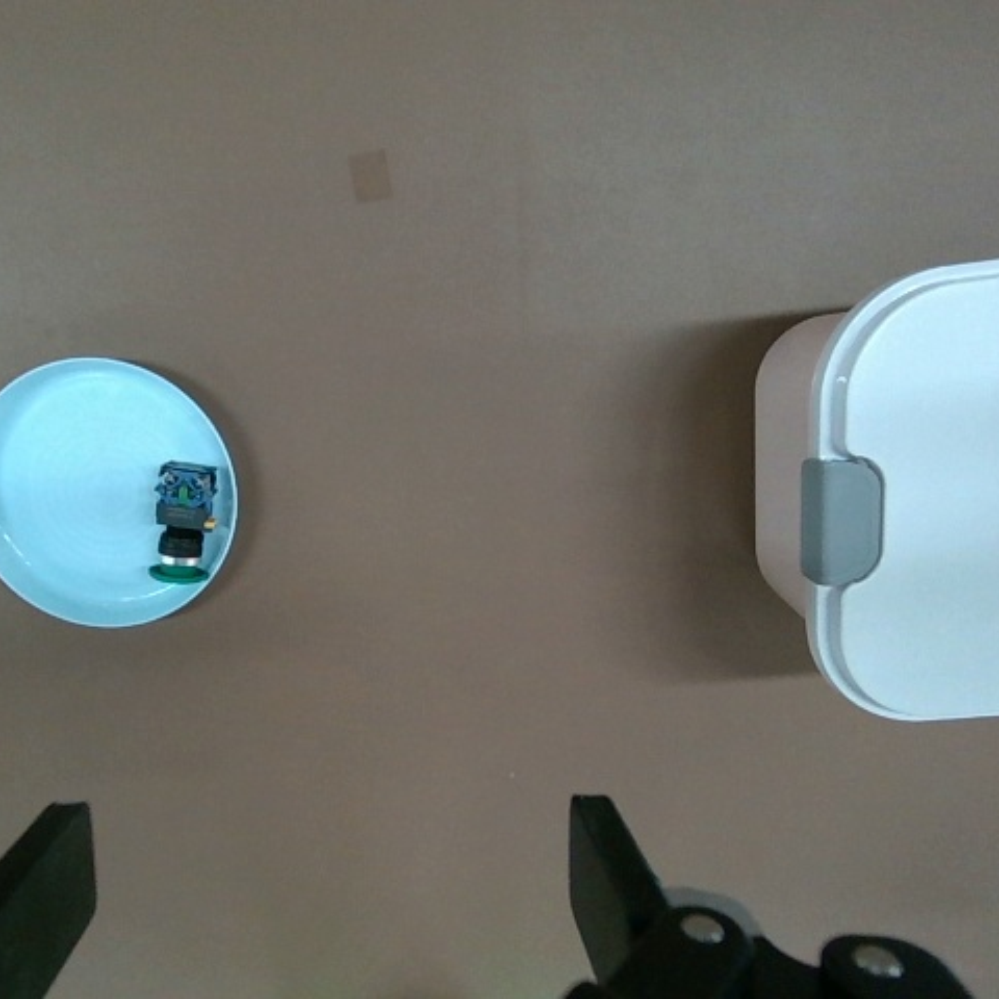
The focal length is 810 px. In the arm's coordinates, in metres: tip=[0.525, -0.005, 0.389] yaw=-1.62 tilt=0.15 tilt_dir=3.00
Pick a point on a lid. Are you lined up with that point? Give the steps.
Lid: at (925, 540)
Where the gripper would land: (379, 465)
Offset right in the image ≈ 0.276 m
Offset up in the image ≈ -0.014 m
Image right, in the arm's axes = (cos(yaw), sin(yaw)) = (cos(-1.62), sin(-1.62)) = (-0.049, -0.999)
Image up, in the arm's axes = (-sin(yaw), cos(yaw)) = (0.999, -0.049)
Move = offset right * image right + offset up * image up = 0.276 * (-0.049, -0.999) + (-0.014) * (0.999, -0.049) = (-0.028, -0.275) m
Target = tip + move = (0.525, -0.005) + (-0.028, -0.275) = (0.497, -0.280) m
Length of the move = sqrt((-0.028)^2 + (-0.275)^2) = 0.276 m
Lined up (within 0.02 m)? 0.276 >= 0.02, so no
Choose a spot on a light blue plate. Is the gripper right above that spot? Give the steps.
Light blue plate: at (69, 448)
Where the gripper would land: (379, 465)
Offset right in the image ≈ -0.210 m
Offset up in the image ≈ 0.017 m
Image right, in the arm's axes = (cos(yaw), sin(yaw)) = (cos(-1.62), sin(-1.62)) = (-0.049, -0.999)
Image up, in the arm's axes = (-sin(yaw), cos(yaw)) = (0.999, -0.049)
Move = offset right * image right + offset up * image up = -0.210 * (-0.049, -0.999) + 0.017 * (0.999, -0.049) = (0.027, 0.209) m
Target = tip + move = (0.525, -0.005) + (0.027, 0.209) = (0.552, 0.204) m
Length of the move = sqrt(0.027^2 + 0.209^2) = 0.211 m
Lined up (within 0.02 m)? 0.211 >= 0.02, so no
